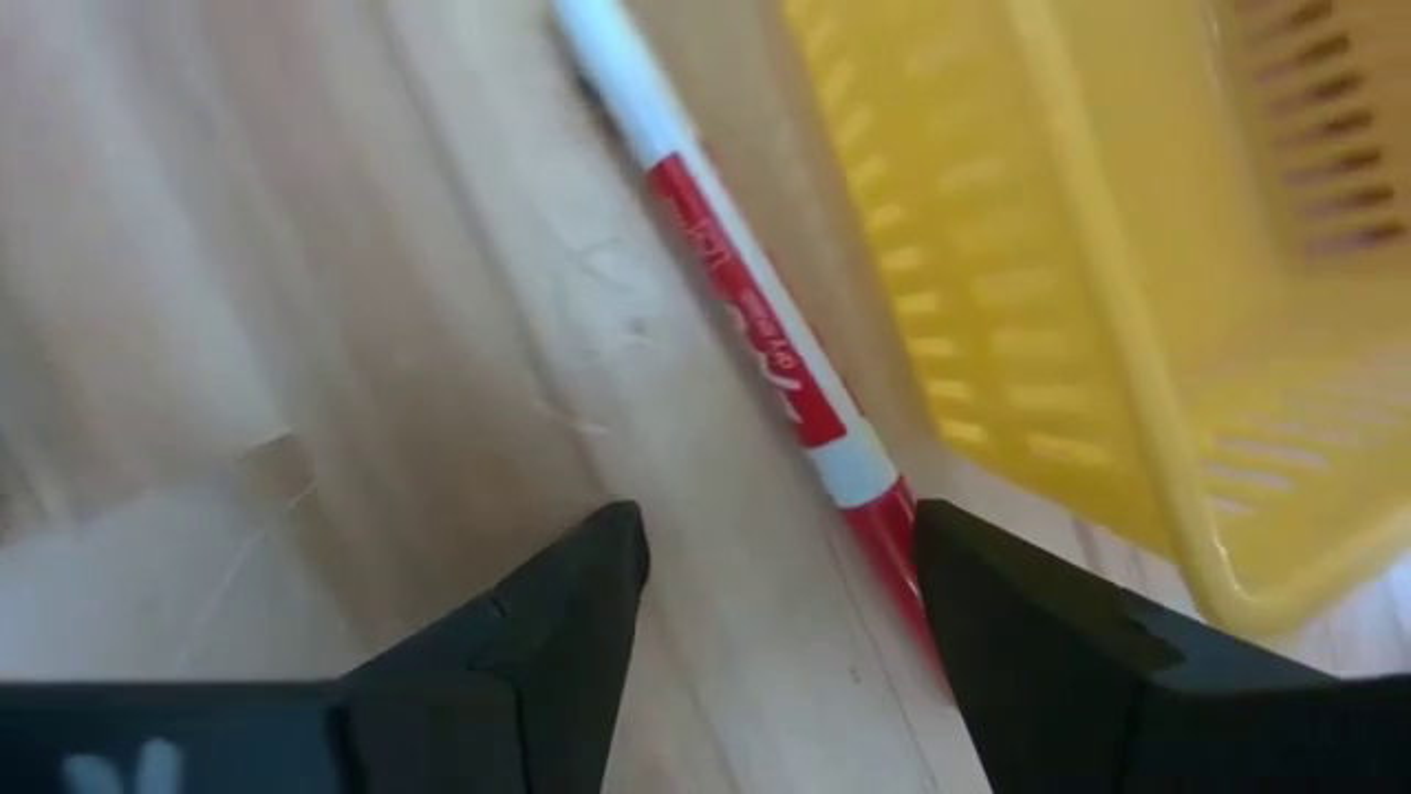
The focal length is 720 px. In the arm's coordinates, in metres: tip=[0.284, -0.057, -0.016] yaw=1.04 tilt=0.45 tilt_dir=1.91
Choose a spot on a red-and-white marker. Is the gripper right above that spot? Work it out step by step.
Red-and-white marker: pixel (761, 353)
Going straight down, the gripper lands at: (767, 517)
Offset right in the picture ≈ -0.003 m
Offset up in the picture ≈ 0.025 m
Picture right, in the arm's axes = (cos(yaw), sin(yaw)) = (cos(1.04), sin(1.04)) = (0.506, 0.862)
Picture up, in the arm's axes = (-sin(yaw), cos(yaw)) = (-0.862, 0.506)
Move = offset right × picture right + offset up × picture up = -0.003 × (0.506, 0.862) + 0.025 × (-0.862, 0.506) = (-0.023, 0.010) m
New position = tip + move = (0.284, -0.057) + (-0.023, 0.010) = (0.261, -0.047) m
Length of the move = √((-0.023)² + 0.010²) = 0.025 m
Lined up (within 0.02 m)? 0.025 ≥ 0.02, so no
